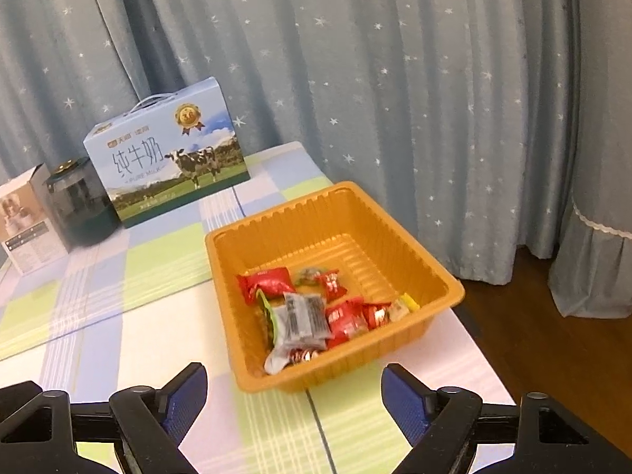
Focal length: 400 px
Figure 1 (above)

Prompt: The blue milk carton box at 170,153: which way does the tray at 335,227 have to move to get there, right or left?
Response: left

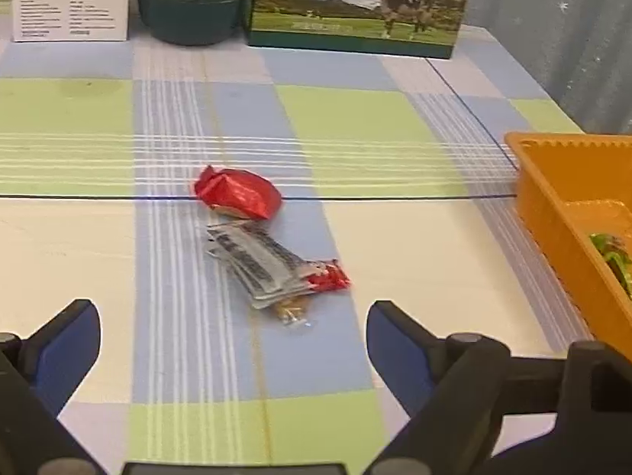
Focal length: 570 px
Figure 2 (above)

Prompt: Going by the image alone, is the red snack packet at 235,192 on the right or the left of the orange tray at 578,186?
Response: left

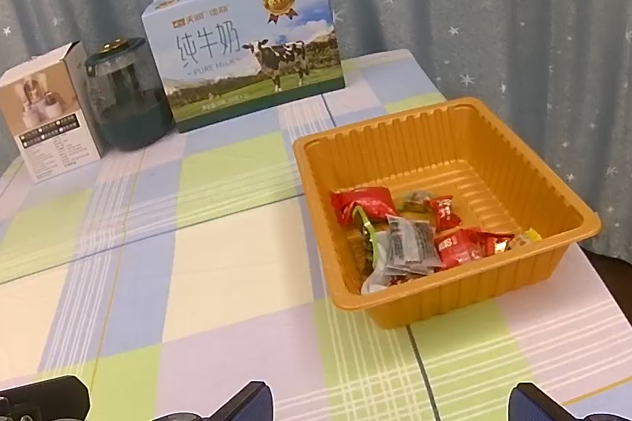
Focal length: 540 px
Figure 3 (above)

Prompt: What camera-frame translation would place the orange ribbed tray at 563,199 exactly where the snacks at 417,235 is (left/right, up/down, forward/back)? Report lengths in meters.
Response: 0.120 m to the left, 0.029 m down, 0.045 m forward

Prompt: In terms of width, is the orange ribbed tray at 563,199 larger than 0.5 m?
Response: no

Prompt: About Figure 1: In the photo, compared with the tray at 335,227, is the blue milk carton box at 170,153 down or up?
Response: up

